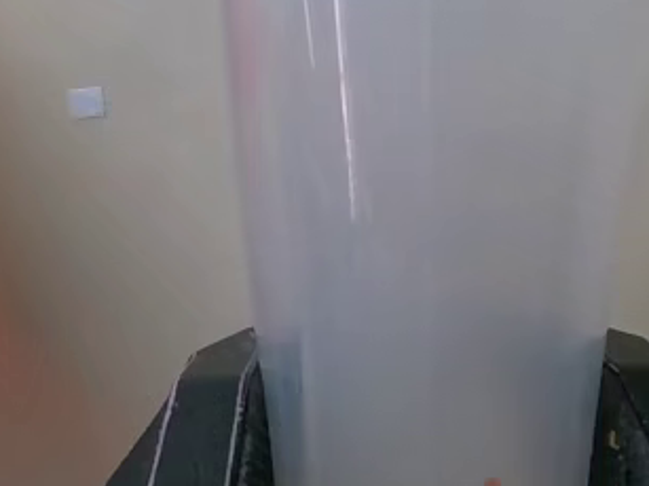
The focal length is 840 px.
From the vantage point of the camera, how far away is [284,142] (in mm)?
69

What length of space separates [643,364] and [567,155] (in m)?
0.020

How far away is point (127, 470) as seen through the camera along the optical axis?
66mm

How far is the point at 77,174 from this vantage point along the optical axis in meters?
0.129

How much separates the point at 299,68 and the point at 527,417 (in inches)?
1.39

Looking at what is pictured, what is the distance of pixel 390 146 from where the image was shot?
6.5 cm

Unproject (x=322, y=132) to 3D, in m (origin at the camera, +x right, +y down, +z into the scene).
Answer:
(0.000, -0.009, 0.067)

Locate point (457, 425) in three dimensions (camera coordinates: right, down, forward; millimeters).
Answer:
(11, 16, 70)

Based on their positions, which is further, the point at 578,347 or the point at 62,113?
the point at 62,113

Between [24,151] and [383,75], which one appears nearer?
[383,75]

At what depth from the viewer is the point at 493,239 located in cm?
6.6

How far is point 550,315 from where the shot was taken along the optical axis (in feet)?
0.229

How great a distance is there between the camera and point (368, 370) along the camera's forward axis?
7.0 cm

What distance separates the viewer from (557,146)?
6.6cm

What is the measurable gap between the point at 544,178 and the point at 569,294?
12 mm

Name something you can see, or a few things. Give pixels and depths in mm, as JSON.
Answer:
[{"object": "barrel", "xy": [432, 271], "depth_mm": 66}]

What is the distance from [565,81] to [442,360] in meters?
0.025
